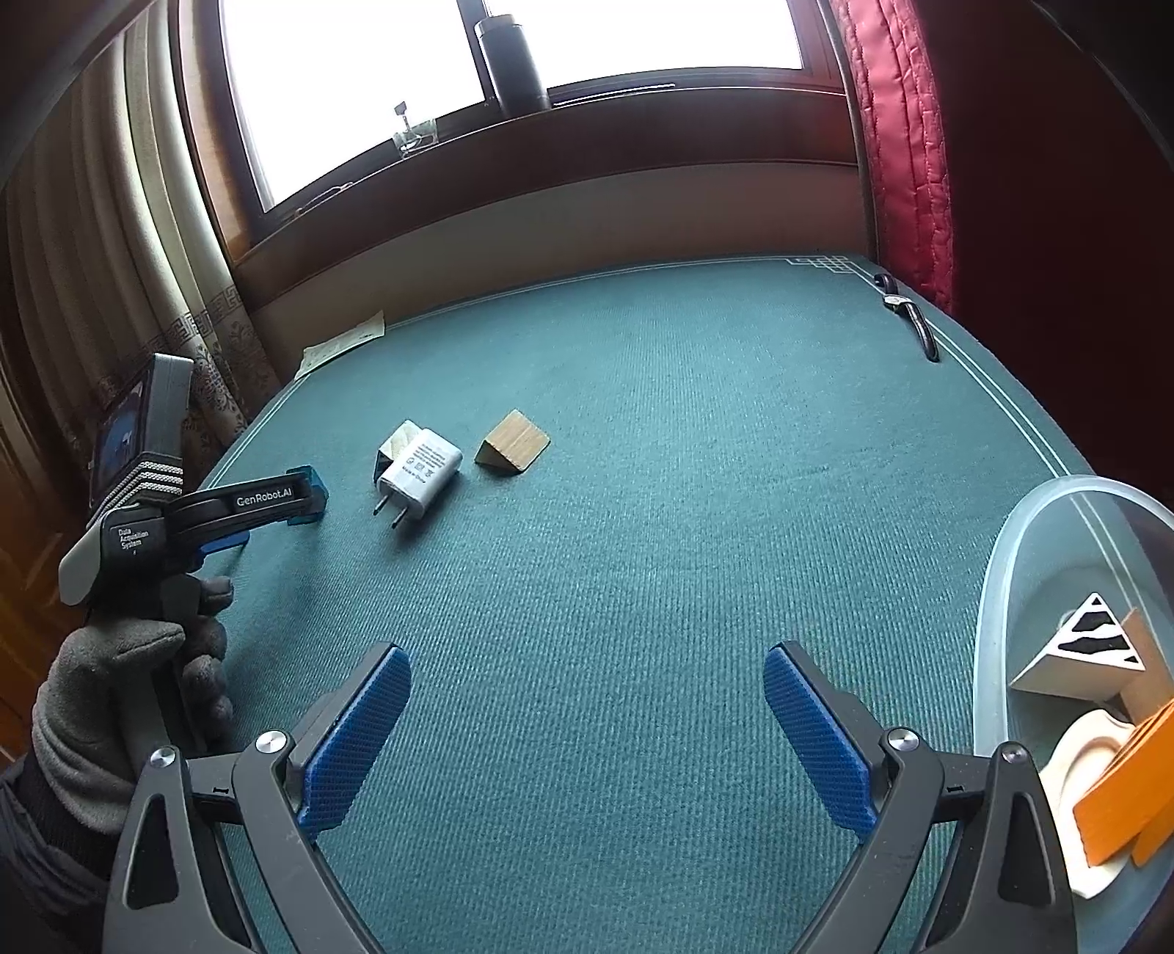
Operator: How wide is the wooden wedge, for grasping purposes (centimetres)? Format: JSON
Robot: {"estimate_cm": 3.7}
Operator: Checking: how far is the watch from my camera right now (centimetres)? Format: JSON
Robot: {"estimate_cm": 26.8}
